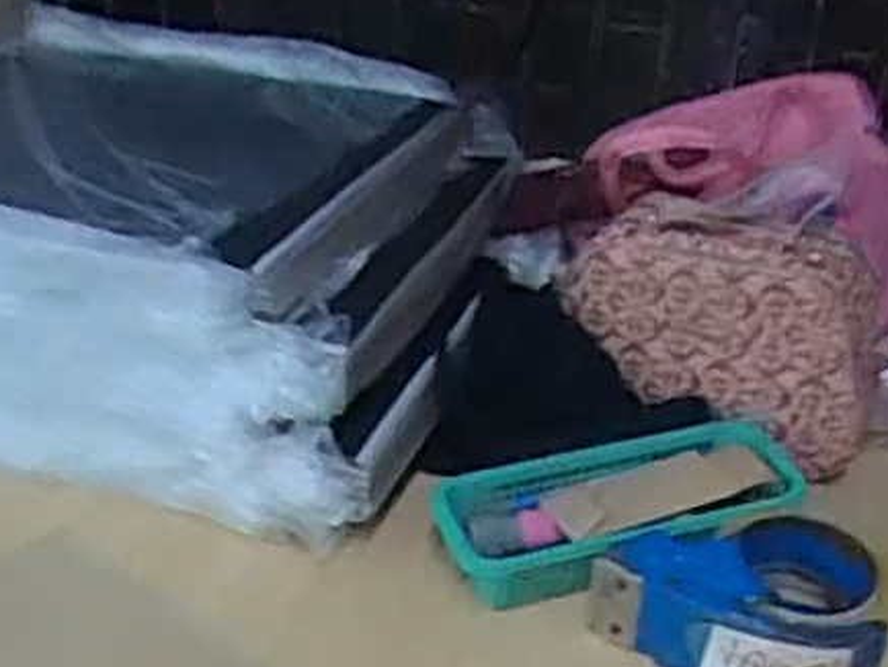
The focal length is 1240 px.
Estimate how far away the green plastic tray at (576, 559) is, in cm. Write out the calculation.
Opposite edges: (447, 552), (797, 465)
Actual span: about 22.5 cm
Apparent span = sqrt((797 - 447)^2 + (552 - 465)^2) = 361 px
Distance from the camera = focal length * actual span / apparent span = 1240 * 22.5 / 361 = 77.3 cm
